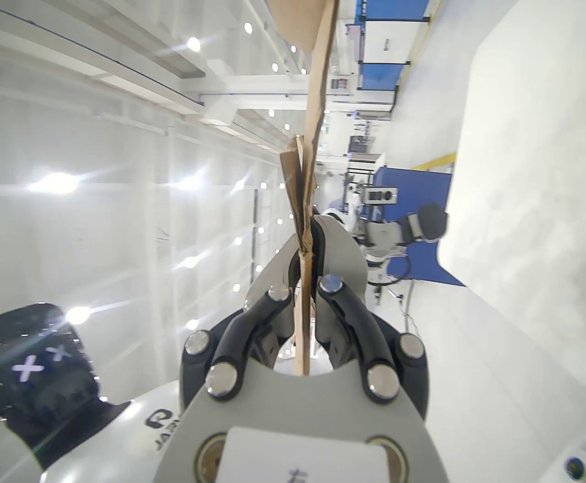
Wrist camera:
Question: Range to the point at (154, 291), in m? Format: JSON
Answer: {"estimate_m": 4.013}

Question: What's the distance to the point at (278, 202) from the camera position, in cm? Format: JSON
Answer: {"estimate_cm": 770.2}

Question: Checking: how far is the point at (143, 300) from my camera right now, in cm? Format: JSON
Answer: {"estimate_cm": 382.4}

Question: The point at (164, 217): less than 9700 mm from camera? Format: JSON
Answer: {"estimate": true}

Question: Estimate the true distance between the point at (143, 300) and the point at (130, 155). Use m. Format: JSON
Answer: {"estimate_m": 2.554}

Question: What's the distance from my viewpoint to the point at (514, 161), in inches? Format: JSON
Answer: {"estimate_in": 15.4}

